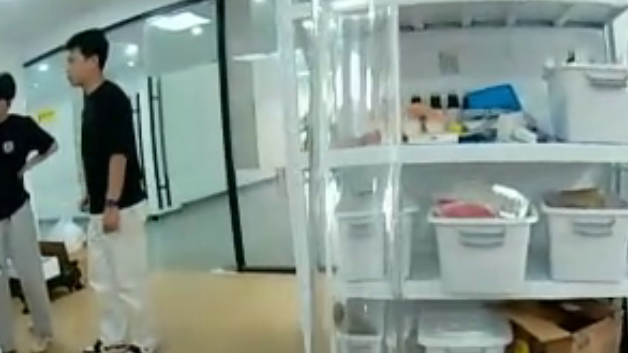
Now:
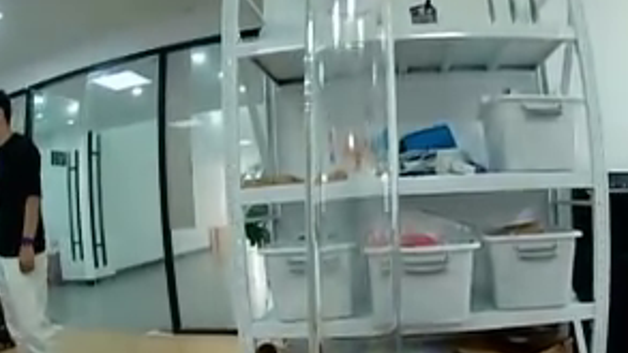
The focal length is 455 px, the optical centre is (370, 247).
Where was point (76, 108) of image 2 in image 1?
[134, 50]
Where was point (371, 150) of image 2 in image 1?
moved
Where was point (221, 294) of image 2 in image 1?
[286, 233]
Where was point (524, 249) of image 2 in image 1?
[581, 223]
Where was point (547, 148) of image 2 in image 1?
[610, 118]
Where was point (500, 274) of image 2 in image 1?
[556, 247]
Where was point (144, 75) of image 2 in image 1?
[203, 16]
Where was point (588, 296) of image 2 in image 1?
out of view
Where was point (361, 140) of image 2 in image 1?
moved
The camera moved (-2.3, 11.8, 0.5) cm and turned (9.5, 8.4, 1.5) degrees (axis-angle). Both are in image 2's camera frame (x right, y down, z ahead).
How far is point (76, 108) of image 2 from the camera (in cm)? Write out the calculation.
In image 1: (134, 50)
Lens distortion: too large to triangulate
Depth by eye ~ 340.4 cm
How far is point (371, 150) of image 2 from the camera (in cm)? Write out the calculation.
In image 1: it moved, so can't triangulate
Depth by eye ~ 10.0 cm
